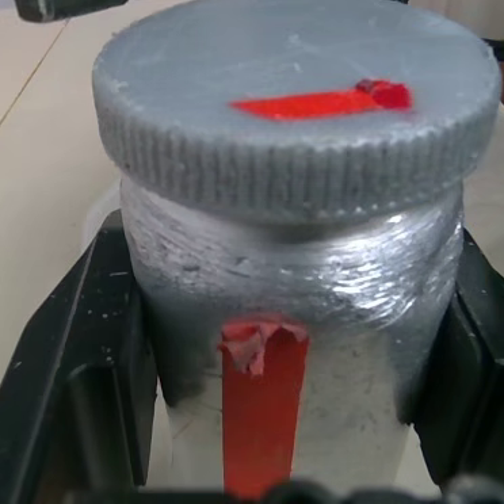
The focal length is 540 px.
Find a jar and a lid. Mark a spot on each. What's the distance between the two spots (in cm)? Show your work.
Jar: at (286, 316), depth ~ 5.7 cm
Lid: at (294, 102), depth ~ 5.5 cm
Gap in the image plane ~ 2.3 cm
Depth gap = 5.7 - 5.5 = 0.2 cm
Distance = sqrt(gap in the image plane**2 + depth gap**2) = sqrt(2.3**2 + 0.2**2) = 2.3 cm
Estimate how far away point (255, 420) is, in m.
0.066
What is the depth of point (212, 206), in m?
0.053
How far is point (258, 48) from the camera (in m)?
0.064
